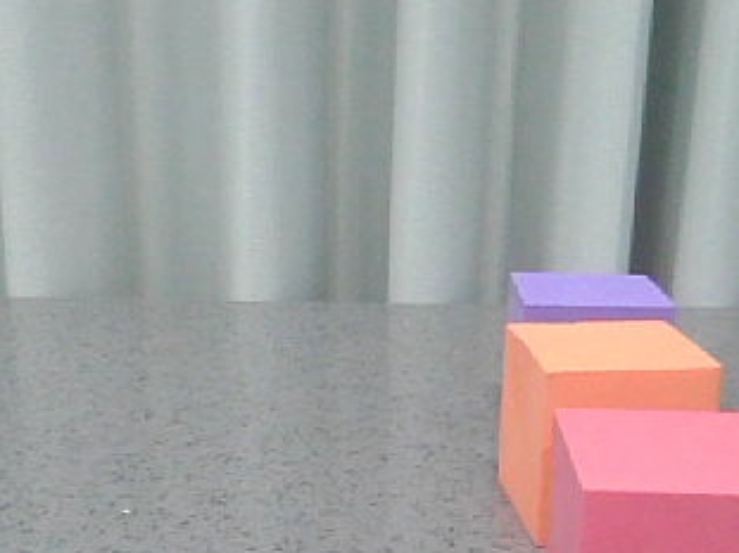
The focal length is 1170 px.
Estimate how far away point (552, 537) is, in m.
0.336
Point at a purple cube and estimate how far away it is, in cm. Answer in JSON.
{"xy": [545, 297], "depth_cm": 47.3}
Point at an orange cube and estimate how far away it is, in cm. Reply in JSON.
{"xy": [623, 364], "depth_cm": 37.9}
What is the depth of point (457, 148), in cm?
67.3
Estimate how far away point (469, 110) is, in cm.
66.9
